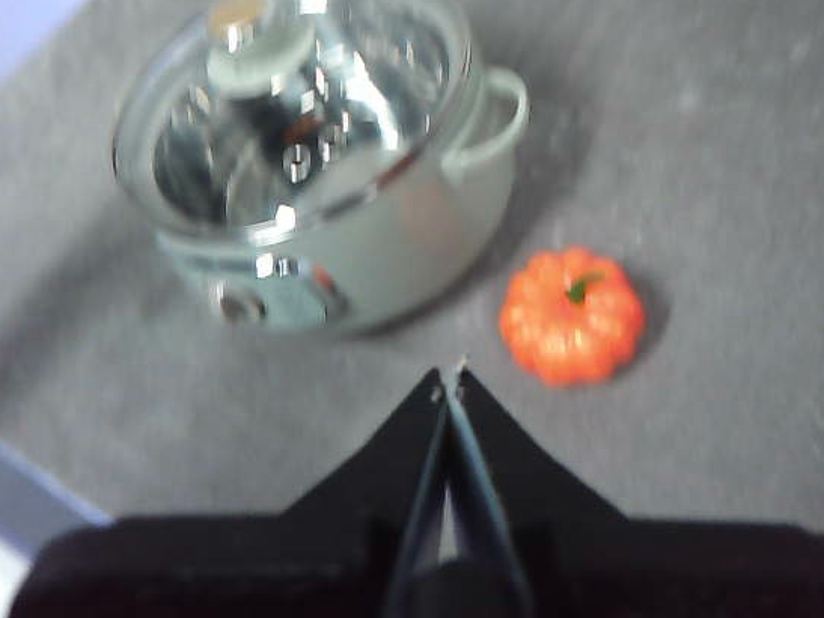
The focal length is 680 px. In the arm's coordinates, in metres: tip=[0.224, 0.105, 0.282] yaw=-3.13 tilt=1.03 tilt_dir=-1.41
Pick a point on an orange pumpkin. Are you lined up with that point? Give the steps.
Orange pumpkin: at (573, 312)
Going straight down, the gripper lands at: (568, 615)
Error right in the image ≈ 0.022 m
Error up in the image ≈ 0.142 m
Image right, in the arm's axes = (cos(yaw), sin(yaw)) = (cos(-3.13), sin(-3.13)) = (-1.000, -0.012)
Image up, in the arm's axes = (-sin(yaw), cos(yaw)) = (0.012, -1.000)
Move = error right × image right + error up × image up = 0.022 × (-1.000, -0.012) + 0.142 × (0.012, -1.000) = (-0.020, -0.142) m
New position = tip + move = (0.224, 0.105) + (-0.020, -0.142) = (0.204, -0.037) m
Distance to move = √((-0.020)² + (-0.142)²) = 0.143 m
Lined up (within 0.02 m)? 0.143 ≥ 0.02, so no
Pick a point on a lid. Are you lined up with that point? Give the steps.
Lid: at (324, 97)
Going straight down, the gripper lands at: (568, 615)
Error right in the image ≈ -0.148 m
Error up in the image ≈ 0.349 m
Image right, in the arm's axes = (cos(yaw), sin(yaw)) = (cos(-3.13), sin(-3.13)) = (-1.000, -0.012)
Image up, in the arm's axes = (-sin(yaw), cos(yaw)) = (0.012, -1.000)
Move = error right × image right + error up × image up = -0.148 × (-1.000, -0.012) + 0.349 × (0.012, -1.000) = (0.152, -0.347) m
New position = tip + move = (0.224, 0.105) + (0.152, -0.347) = (0.376, -0.242) m
Distance to move = √(0.152² + (-0.347)²) = 0.379 m
Lined up (within 0.02 m)? 0.379 ≥ 0.02, so no
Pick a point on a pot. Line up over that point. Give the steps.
Pot: at (314, 143)
Going straight down, the gripper lands at: (568, 615)
Error right in the image ≈ -0.167 m
Error up in the image ≈ 0.333 m
Image right, in the arm's axes = (cos(yaw), sin(yaw)) = (cos(-3.13), sin(-3.13)) = (-1.000, -0.012)
Image up, in the arm's axes = (-sin(yaw), cos(yaw)) = (0.012, -1.000)
Move = error right × image right + error up × image up = -0.167 × (-1.000, -0.012) + 0.333 × (0.012, -1.000) = (0.171, -0.331) m
New position = tip + move = (0.224, 0.105) + (0.171, -0.331) = (0.395, -0.226) m
Distance to move = √(0.171² + (-0.331)²) = 0.373 m
Lined up before moving (within 0.02 m)? 0.373 ≥ 0.02, so no
